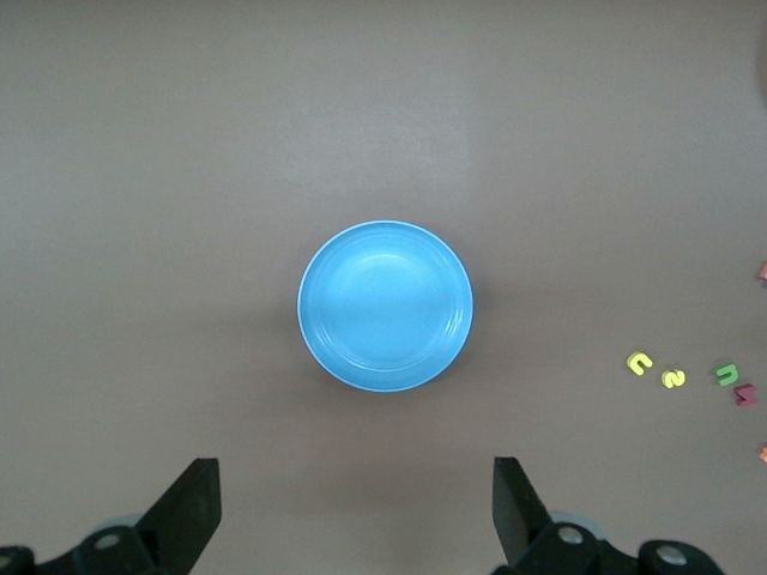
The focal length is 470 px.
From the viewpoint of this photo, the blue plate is fifty-four centimetres away.
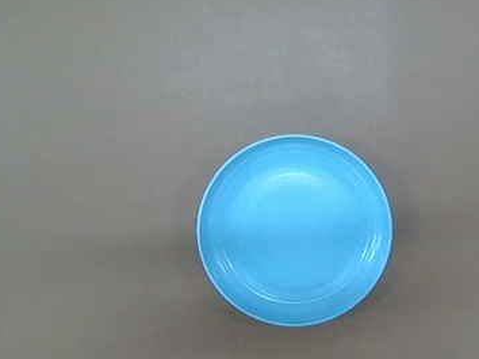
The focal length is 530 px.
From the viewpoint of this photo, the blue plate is fifty-five centimetres away.
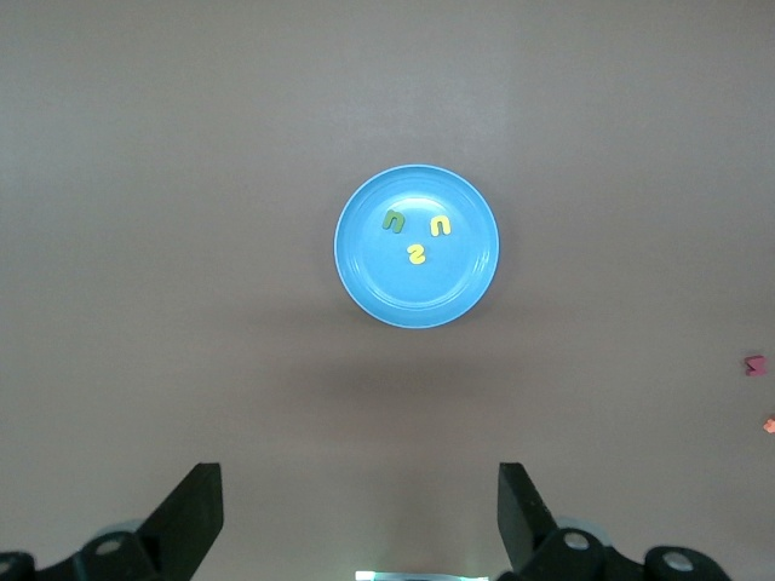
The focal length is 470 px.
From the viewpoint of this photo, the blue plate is fifty-eight centimetres away.
